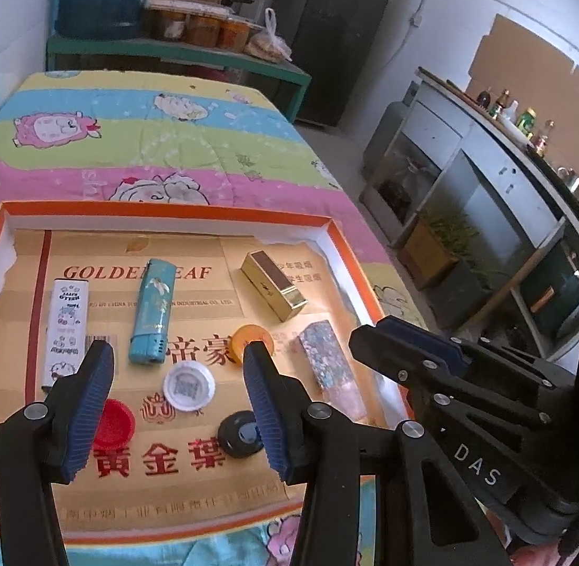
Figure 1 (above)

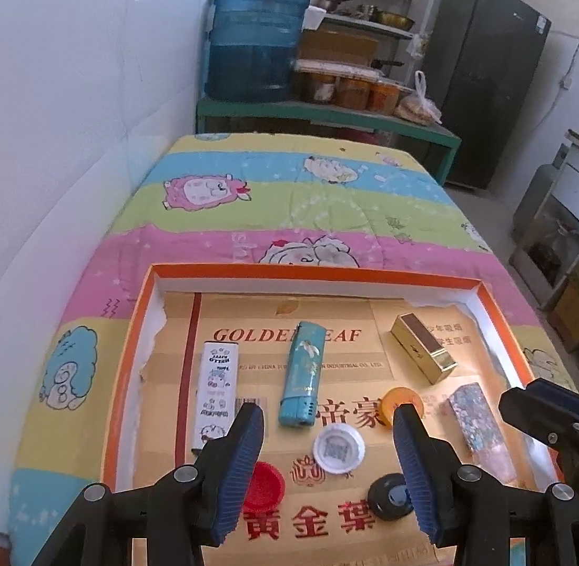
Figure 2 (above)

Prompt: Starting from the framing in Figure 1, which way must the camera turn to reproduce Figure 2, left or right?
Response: left

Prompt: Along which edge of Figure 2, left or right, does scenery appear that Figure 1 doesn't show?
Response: left

